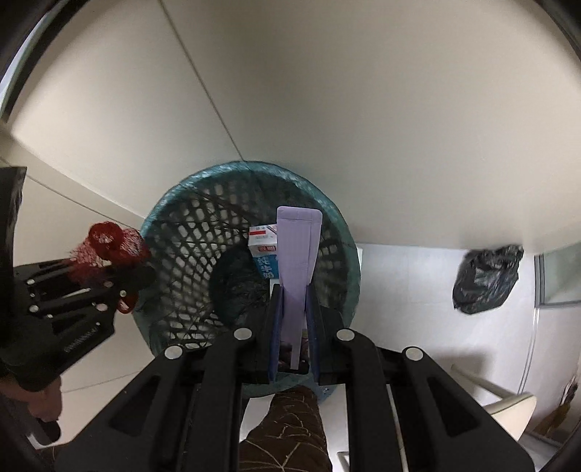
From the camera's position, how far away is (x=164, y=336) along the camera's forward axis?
8.49 inches

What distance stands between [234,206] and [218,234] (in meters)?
0.08

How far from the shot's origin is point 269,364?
65mm

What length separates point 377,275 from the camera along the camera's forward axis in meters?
0.72

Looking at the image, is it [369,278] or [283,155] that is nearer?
[283,155]

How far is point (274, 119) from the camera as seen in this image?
190mm

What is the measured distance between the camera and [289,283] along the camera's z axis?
4.90 inches

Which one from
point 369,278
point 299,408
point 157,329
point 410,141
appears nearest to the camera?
point 410,141

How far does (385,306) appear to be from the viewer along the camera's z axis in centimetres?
69.5

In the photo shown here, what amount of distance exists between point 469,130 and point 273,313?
8.90 inches

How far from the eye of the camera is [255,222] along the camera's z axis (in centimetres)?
37.8

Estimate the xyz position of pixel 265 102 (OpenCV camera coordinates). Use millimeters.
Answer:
(-27, -116, 167)

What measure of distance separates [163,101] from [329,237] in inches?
9.38

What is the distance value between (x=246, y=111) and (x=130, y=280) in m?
0.17

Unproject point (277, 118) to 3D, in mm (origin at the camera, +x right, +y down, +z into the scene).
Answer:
(-17, -110, 188)

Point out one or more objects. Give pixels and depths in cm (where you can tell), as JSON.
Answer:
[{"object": "dark patterned slipper", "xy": [283, 428]}, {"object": "black plastic bag", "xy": [487, 280]}, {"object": "flat lilac packet", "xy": [299, 247], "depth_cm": 12.9}, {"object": "net bag", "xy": [109, 240]}]

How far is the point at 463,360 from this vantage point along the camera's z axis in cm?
59.5

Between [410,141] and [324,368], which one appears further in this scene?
[410,141]
